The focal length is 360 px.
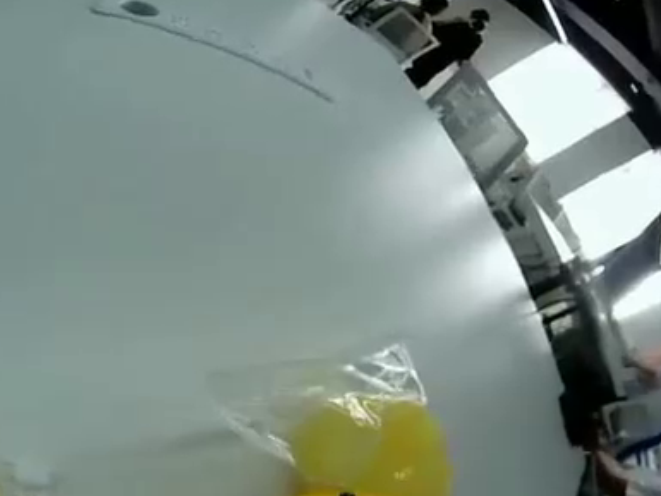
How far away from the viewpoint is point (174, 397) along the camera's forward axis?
122mm

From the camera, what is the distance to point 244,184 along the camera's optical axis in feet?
0.69

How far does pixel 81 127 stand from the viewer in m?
0.15

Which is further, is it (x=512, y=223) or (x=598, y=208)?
(x=598, y=208)

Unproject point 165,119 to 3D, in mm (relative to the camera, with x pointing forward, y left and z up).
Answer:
(194, 98, 81)

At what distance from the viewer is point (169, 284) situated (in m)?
0.15

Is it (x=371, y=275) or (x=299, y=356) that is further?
(x=371, y=275)

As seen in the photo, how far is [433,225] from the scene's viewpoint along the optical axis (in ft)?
1.28

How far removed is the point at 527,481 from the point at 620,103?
4502mm

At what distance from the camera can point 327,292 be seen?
213 millimetres

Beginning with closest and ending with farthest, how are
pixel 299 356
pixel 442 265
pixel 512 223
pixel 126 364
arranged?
pixel 126 364 < pixel 299 356 < pixel 442 265 < pixel 512 223

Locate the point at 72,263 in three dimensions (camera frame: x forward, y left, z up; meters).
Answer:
(0.119, 0.103, -0.001)

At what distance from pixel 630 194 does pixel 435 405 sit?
13.438ft

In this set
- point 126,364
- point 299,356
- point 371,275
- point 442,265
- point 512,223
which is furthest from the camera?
point 512,223

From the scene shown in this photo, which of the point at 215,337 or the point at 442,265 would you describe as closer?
the point at 215,337

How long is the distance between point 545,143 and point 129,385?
14.668ft

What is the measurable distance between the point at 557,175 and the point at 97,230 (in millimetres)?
4302

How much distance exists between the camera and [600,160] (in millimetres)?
3116

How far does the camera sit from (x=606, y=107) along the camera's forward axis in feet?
9.99

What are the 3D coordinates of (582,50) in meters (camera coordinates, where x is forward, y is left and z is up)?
(3.177, -2.944, 2.636)

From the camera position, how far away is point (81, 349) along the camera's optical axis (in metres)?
0.11

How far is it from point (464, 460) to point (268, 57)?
398mm

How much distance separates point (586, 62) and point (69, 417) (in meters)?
5.01
